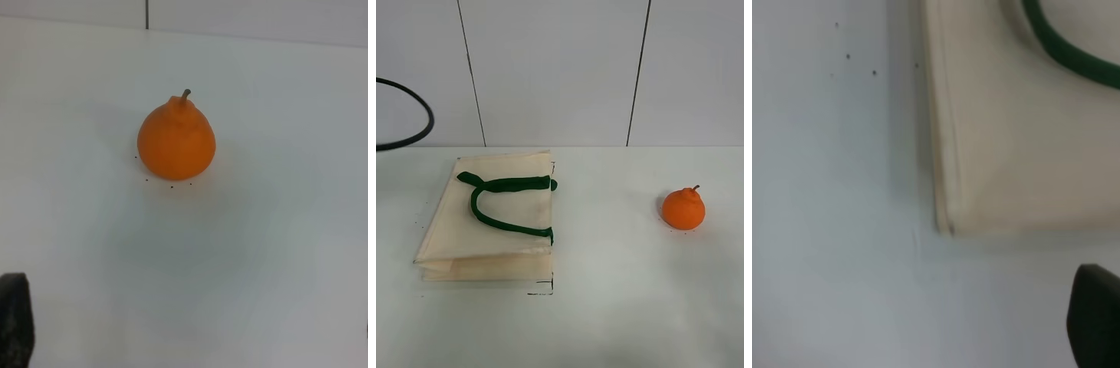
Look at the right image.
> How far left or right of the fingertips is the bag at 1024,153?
9.4 centimeters right
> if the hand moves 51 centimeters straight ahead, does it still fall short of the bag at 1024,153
nope
